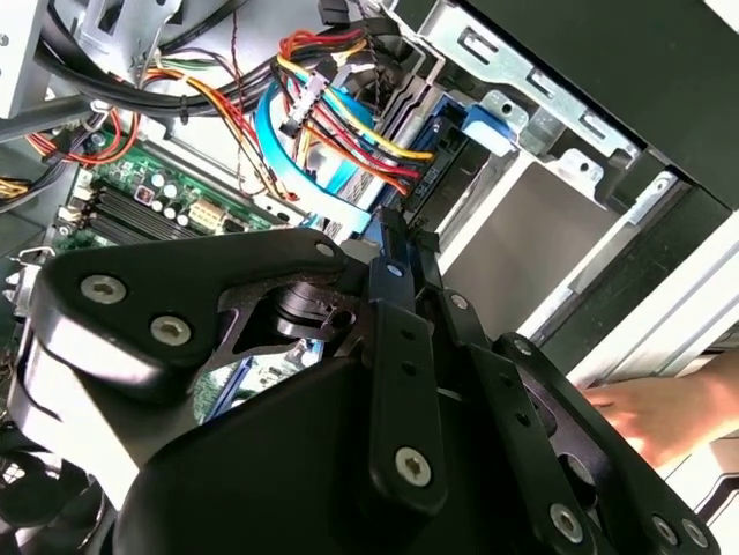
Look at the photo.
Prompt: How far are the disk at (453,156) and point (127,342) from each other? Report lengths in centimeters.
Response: 13.4

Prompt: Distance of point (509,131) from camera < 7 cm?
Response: Nope

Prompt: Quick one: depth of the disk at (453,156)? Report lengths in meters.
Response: 0.168

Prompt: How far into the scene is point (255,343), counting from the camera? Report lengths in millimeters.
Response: 105

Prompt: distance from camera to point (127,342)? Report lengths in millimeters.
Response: 64

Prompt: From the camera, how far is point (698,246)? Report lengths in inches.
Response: 6.4

